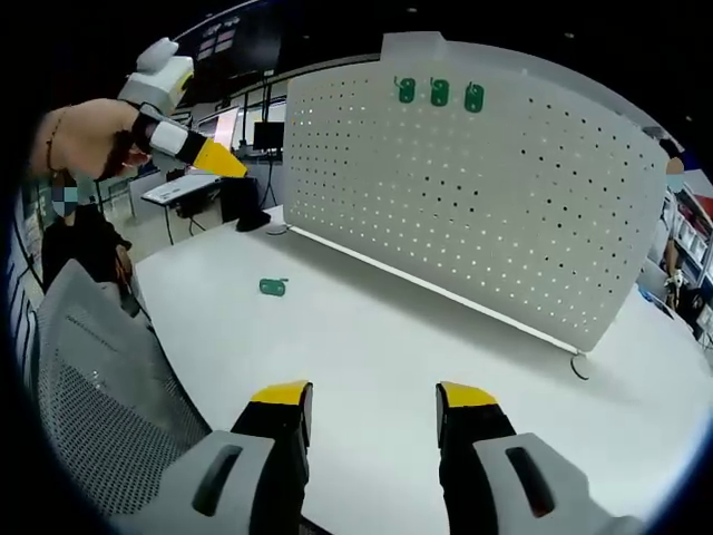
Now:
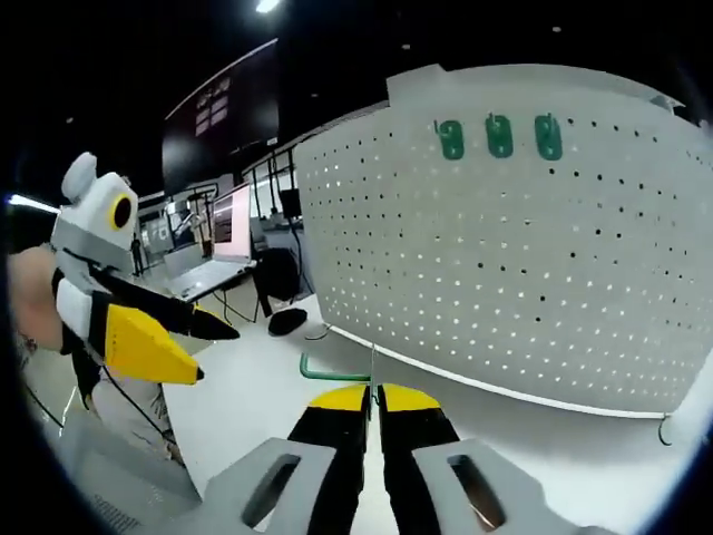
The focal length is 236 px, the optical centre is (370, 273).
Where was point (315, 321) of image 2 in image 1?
[277, 223]
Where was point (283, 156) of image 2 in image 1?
[262, 90]
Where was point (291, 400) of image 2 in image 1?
[252, 272]
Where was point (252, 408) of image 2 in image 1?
[219, 278]
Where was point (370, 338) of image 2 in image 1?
[322, 234]
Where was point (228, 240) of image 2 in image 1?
hidden
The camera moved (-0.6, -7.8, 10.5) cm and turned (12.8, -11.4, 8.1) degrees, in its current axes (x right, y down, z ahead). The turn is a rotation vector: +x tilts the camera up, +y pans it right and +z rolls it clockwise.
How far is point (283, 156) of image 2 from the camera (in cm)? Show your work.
Same point in image 1: (262, 90)
Lens distortion: too large to triangulate
Depth ≈ 474.4 cm
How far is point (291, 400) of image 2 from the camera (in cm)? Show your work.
Same point in image 1: (252, 272)
Lens distortion: too large to triangulate
Depth ≈ 30.1 cm
